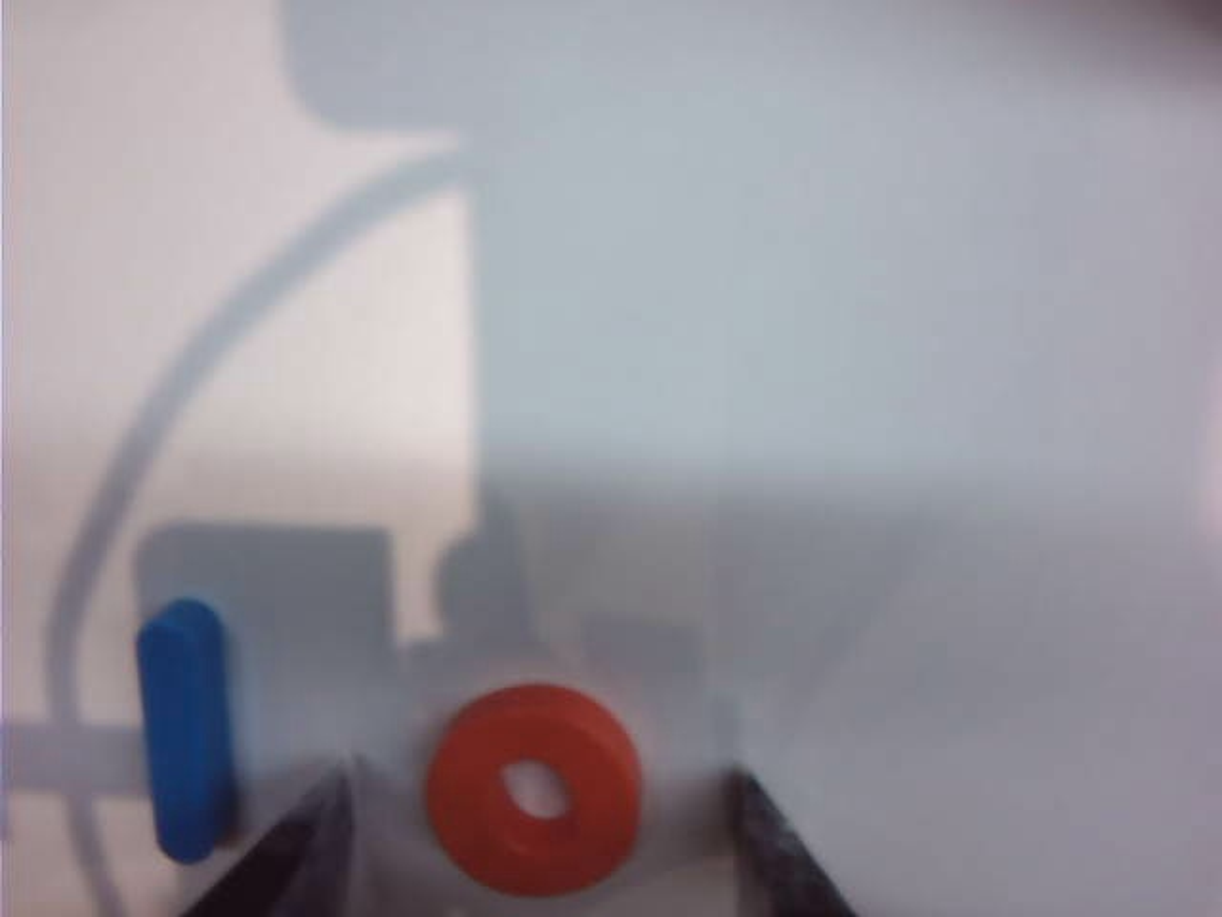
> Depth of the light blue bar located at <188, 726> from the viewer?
9.9 centimetres
